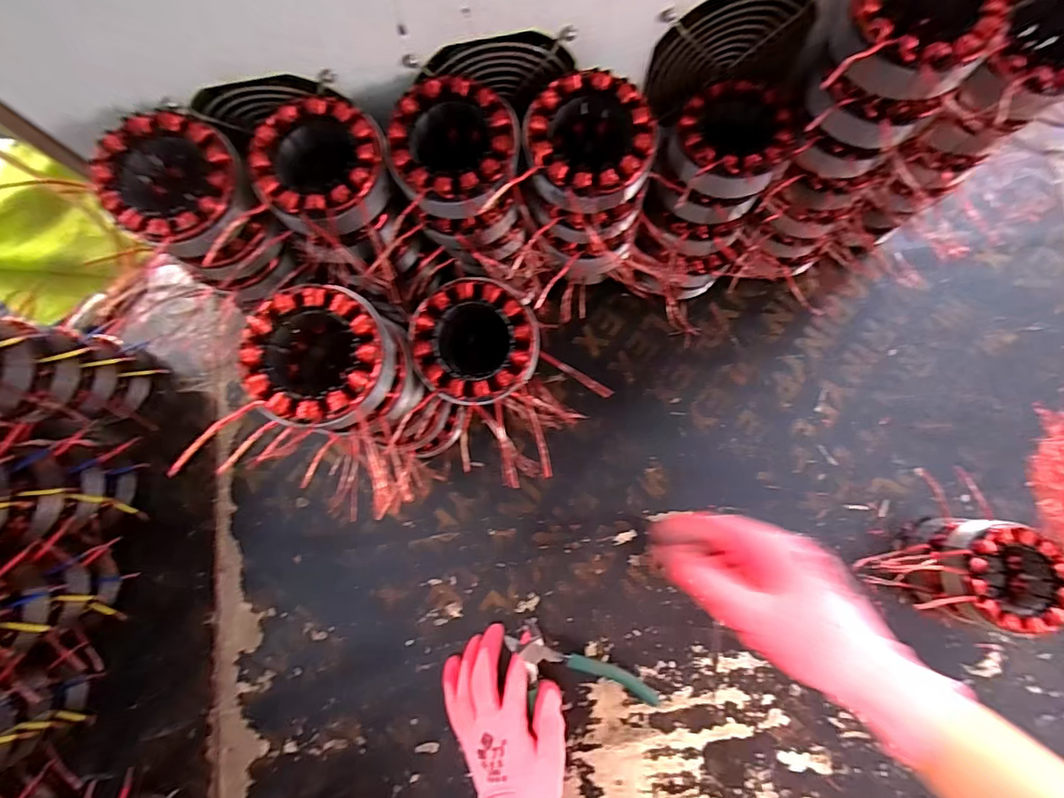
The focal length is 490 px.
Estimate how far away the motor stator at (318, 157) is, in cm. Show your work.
Opposite edges: (248, 165), (386, 166)
Real size ≈ 9.4 cm
Size in pixels = √((386 − 248)² + (166 − 165)²) = 138 px
Distance = focal length × real size / size in pixels = 490 × 9.4 / 138 = 33.4 cm
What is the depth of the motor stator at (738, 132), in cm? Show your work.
Opposite edges: (669, 140), (795, 140)
Real size ≈ 9.8 cm
Size in pixels = 795 − 669 = 126 px
Distance = focal length × real size / size in pixels = 490 × 9.8 / 126 = 38.1 cm
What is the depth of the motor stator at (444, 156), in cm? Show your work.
Opposite edges: (452, 75), (452, 220)
Real size ≈ 9.9 cm
Size in pixels = 220 − 75 = 145 px
Distance = focal length × real size / size in pixels = 490 × 9.9 / 145 = 33.5 cm
